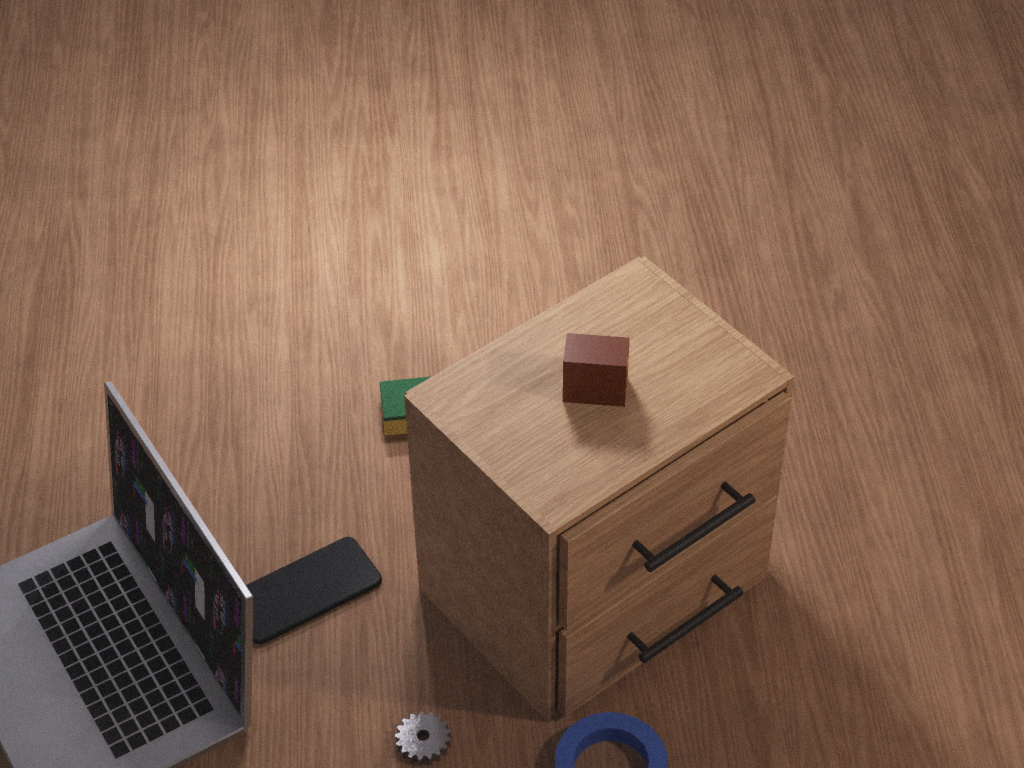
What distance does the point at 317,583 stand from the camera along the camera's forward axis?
212.7cm

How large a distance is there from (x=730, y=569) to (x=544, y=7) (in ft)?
3.66

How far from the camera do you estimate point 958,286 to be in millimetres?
2444

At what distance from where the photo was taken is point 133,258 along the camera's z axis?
8.191ft

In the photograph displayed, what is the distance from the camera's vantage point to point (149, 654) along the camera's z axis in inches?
81.06

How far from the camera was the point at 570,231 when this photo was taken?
2.52 metres

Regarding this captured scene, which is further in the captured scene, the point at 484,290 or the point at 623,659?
the point at 484,290

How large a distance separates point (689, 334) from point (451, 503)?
29.5 centimetres

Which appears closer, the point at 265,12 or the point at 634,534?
the point at 634,534

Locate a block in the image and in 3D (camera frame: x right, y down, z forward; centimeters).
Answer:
[595,369], at (8.0, -1.4, 185.4)

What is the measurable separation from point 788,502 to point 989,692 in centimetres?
31.9

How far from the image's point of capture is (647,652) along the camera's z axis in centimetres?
196.5

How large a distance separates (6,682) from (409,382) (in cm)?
58.0

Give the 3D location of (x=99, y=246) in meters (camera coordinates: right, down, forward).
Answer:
(-0.537, -0.179, 2.513)

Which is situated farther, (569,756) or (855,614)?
(855,614)

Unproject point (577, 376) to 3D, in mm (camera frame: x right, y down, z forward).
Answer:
(63, -7, 1864)

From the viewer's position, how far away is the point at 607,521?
5.949 feet

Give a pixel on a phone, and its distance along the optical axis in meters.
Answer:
(310, 588), 2.122 meters

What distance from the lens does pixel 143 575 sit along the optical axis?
213.2 cm
